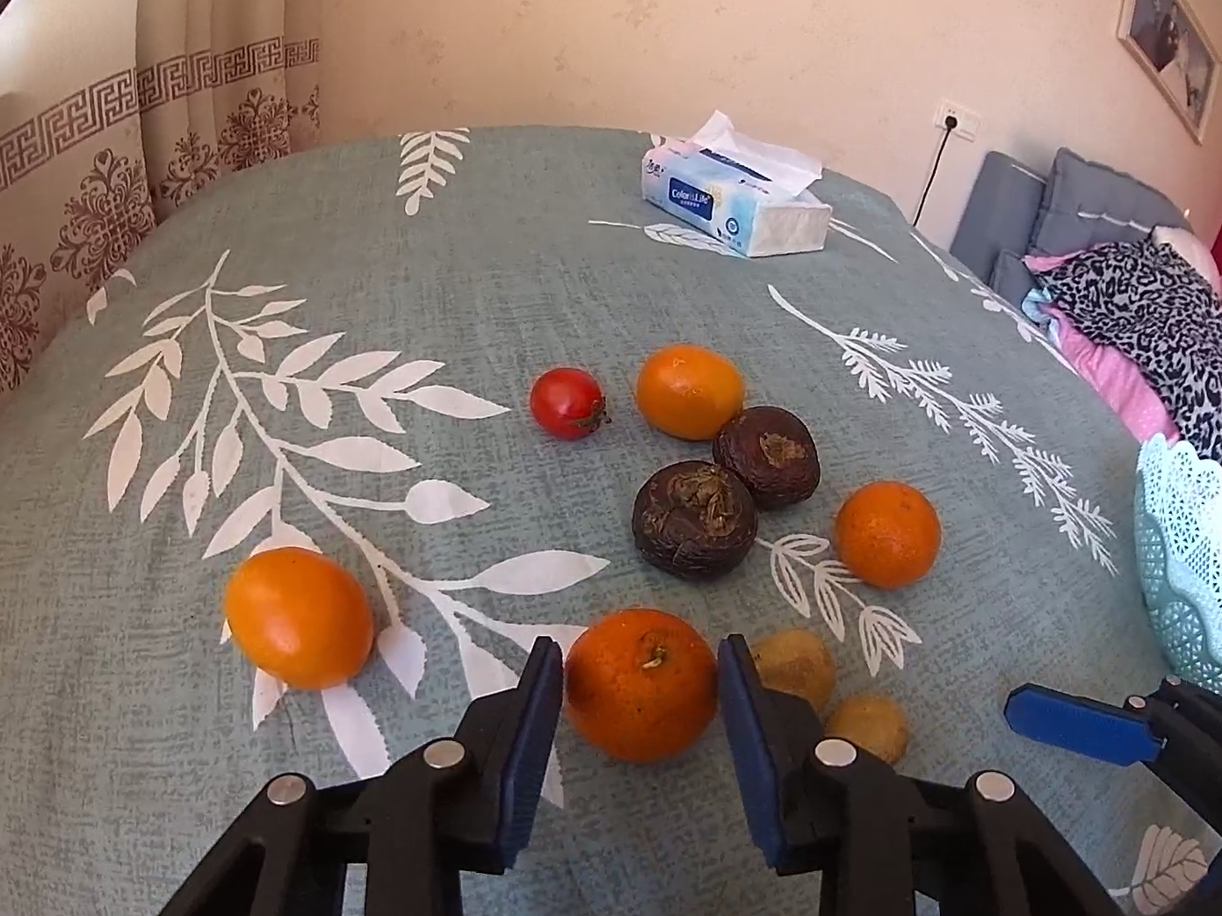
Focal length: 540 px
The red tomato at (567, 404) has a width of 1.1 inches.
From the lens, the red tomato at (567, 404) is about 7.6 inches away.
